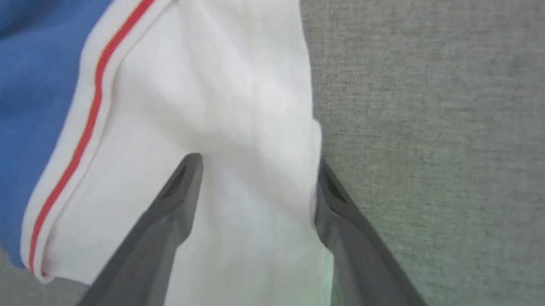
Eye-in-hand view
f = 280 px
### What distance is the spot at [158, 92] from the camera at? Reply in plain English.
I'd estimate 10.0 cm.

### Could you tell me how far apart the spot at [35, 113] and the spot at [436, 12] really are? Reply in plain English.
16.6 cm or so.

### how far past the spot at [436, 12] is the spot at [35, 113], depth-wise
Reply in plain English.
Roughly 2.4 cm.

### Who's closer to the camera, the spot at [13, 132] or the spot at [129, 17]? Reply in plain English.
The spot at [129, 17] is closer to the camera.

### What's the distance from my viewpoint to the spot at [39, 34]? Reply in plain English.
Roughly 10.5 cm from the viewpoint.

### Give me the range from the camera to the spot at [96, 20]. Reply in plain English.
Roughly 9.8 cm from the viewpoint.

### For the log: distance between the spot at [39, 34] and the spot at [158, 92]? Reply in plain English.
Roughly 6.4 cm.

